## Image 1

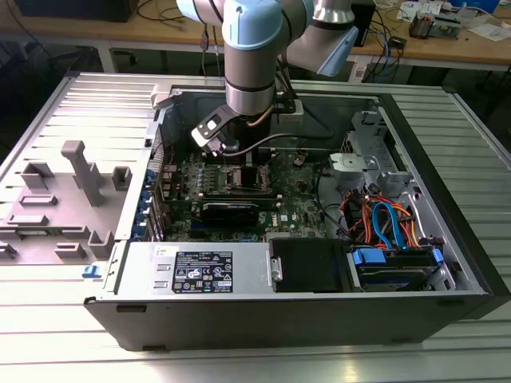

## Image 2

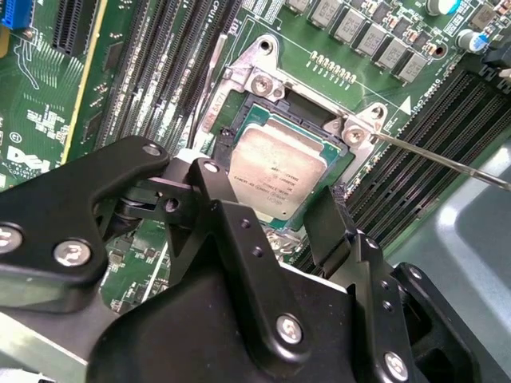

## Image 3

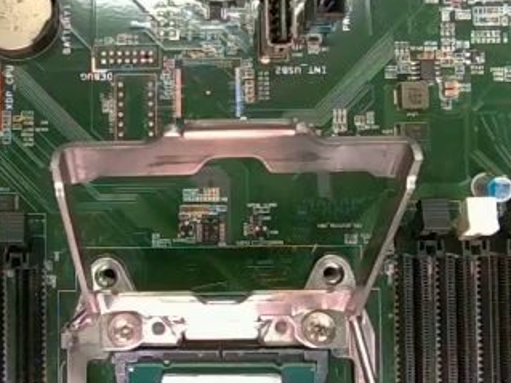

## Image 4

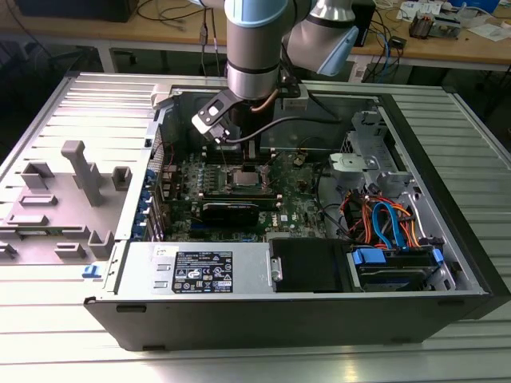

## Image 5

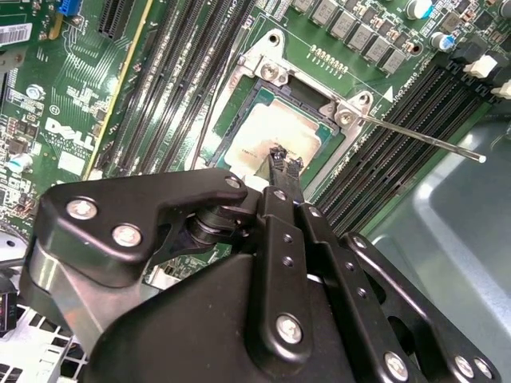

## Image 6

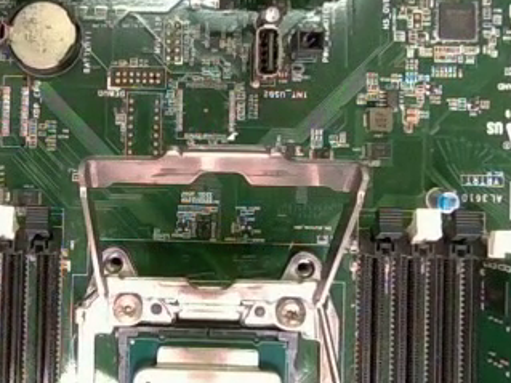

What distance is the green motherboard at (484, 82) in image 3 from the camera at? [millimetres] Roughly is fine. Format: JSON {"estimate_mm": 168}
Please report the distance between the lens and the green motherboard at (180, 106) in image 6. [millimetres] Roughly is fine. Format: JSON {"estimate_mm": 187}
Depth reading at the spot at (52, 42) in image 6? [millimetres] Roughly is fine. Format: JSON {"estimate_mm": 178}
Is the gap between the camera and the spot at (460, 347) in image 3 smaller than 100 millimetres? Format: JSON {"estimate": false}
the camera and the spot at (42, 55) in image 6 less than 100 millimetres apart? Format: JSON {"estimate": false}
